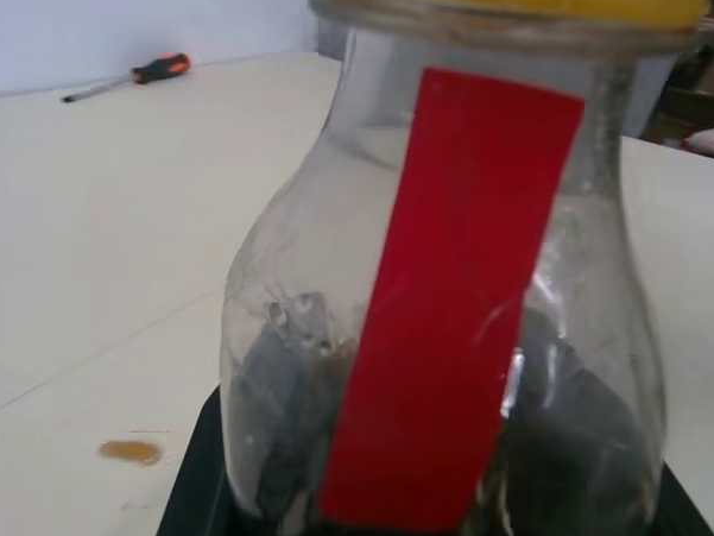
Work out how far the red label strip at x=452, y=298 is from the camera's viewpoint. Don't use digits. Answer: Three inches.
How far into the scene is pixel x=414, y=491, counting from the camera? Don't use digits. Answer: Three inches.
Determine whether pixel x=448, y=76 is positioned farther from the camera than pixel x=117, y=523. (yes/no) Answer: No.
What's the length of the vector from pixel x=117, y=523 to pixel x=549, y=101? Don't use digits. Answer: Seven inches.
